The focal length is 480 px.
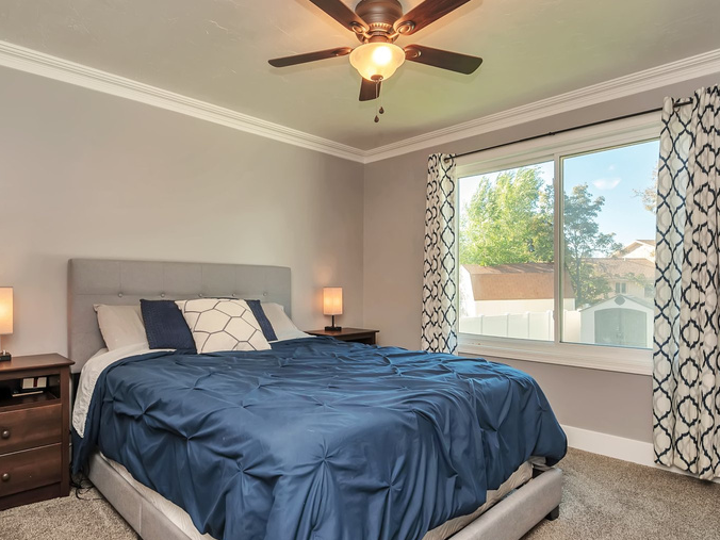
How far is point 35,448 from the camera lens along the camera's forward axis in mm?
2417

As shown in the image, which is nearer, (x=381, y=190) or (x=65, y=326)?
(x=65, y=326)

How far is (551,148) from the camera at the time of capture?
3998mm

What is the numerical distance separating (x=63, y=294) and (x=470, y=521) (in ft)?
9.15

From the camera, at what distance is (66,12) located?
8.23 ft

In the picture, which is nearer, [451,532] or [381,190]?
[451,532]

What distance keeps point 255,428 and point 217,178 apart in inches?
112

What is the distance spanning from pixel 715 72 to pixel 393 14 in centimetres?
223

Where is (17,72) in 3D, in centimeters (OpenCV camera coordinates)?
(-214, -122, 291)

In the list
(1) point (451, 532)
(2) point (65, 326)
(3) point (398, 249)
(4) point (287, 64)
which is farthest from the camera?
(3) point (398, 249)

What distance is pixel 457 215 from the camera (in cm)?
459

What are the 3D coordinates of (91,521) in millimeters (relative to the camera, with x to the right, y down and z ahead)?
(-1358, 1268, 2259)

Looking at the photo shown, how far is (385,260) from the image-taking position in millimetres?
5051

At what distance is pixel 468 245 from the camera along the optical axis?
4566mm

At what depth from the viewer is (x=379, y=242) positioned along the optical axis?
5.10 meters

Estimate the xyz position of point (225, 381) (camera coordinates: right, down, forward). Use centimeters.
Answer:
(-61, 51, 209)

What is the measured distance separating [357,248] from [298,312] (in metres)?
1.05

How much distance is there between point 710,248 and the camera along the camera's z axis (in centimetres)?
307

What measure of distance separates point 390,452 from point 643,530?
1709 millimetres

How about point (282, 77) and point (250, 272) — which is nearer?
point (282, 77)

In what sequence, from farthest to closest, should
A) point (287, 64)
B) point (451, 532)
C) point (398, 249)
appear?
point (398, 249) > point (287, 64) > point (451, 532)

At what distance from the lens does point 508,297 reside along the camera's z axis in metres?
4.27

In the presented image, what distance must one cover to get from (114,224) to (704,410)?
4.02m
